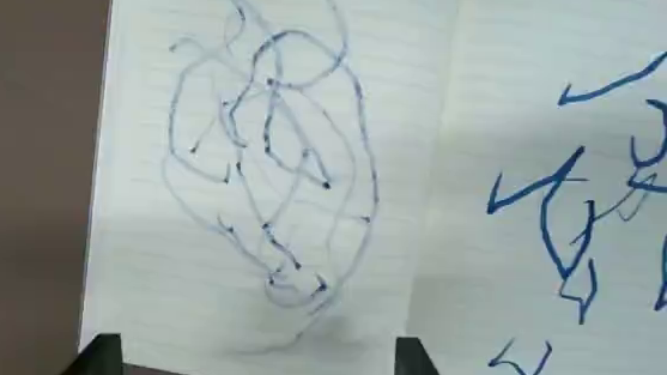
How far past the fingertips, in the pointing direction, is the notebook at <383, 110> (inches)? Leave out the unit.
1.7
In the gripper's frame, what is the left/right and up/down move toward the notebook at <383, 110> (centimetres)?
4.7 to the right, 7.9 up
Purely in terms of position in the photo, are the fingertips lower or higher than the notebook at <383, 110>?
lower
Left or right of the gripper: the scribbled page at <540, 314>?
right
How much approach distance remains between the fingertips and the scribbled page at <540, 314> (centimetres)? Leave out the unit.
4.3
